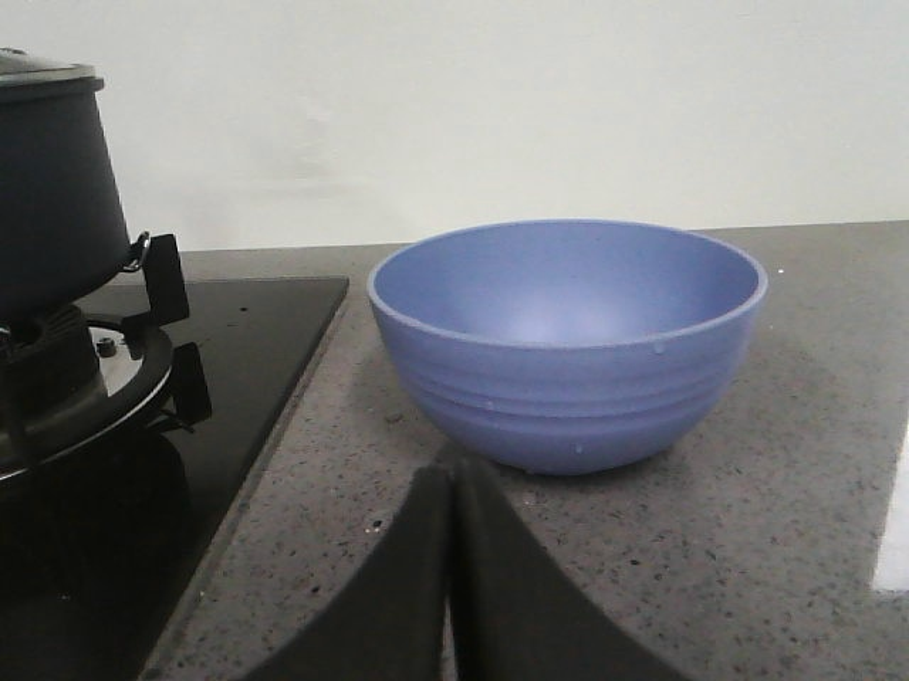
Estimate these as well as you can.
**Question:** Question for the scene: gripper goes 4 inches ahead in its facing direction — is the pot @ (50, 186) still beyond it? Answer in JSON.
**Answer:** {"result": true}

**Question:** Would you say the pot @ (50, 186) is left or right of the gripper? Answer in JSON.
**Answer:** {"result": "left"}

